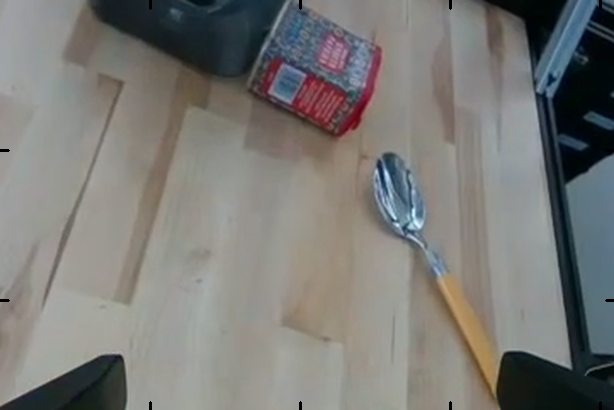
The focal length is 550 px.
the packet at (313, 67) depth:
373 millimetres
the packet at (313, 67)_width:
82 millimetres
